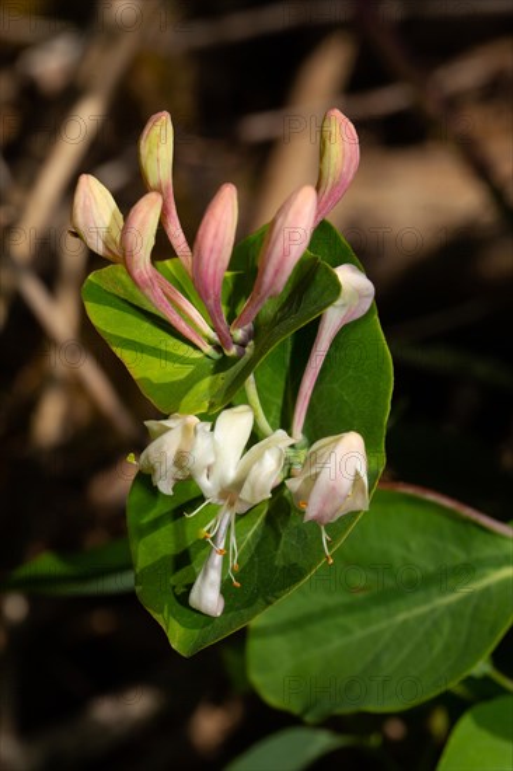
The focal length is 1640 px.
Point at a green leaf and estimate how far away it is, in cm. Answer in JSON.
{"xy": [275, 517], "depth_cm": 23.4}
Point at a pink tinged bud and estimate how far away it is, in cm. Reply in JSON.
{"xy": [328, 331], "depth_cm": 22.7}
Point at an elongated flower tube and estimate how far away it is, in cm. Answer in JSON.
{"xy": [230, 489], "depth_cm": 21.8}
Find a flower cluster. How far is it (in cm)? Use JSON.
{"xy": [229, 337], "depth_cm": 22.5}
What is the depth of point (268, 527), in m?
0.234
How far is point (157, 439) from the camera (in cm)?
21.6
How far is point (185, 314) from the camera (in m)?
0.229
